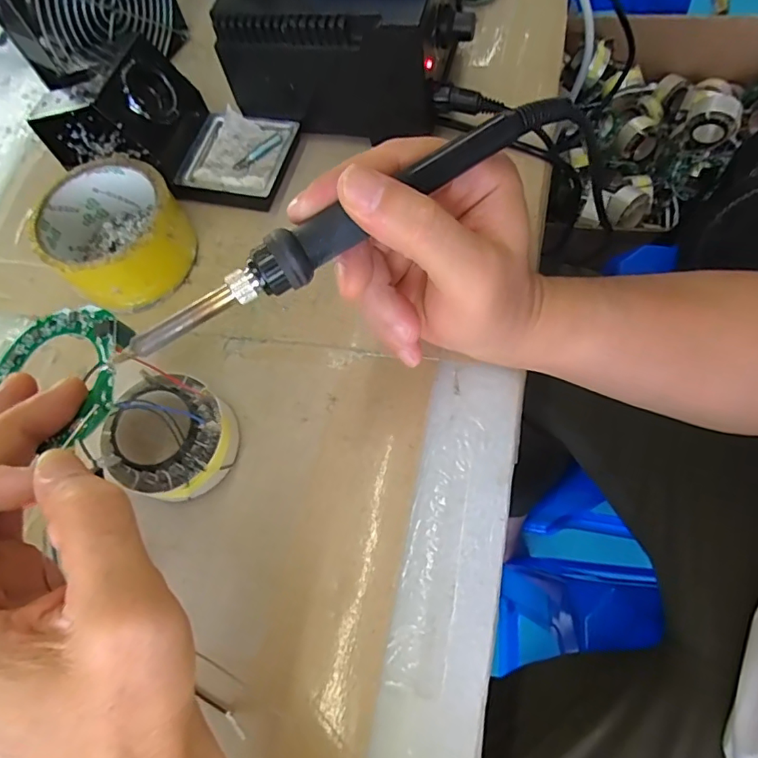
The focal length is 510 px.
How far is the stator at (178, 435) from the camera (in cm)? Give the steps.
Edge pixels: (100, 434), (239, 434)
Physical size parallel to the image plane ≈ 7.5 cm
Size in pixels = 239 − 100 = 139 px
Distance from the camera = focal length × physical size / size in pixels = 510 × 7.5 / 139 = 27.5 cm
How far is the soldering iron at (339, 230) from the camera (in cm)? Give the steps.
Edge pixels: (115, 357), (601, 174)
Physical size parallel to the image plane ≈ 19.9 cm
Size in pixels = √((601 − 115)² + (357 − 174)²) = 519 px
Distance from the camera = focal length × physical size / size in pixels = 510 × 19.9 / 519 = 19.6 cm
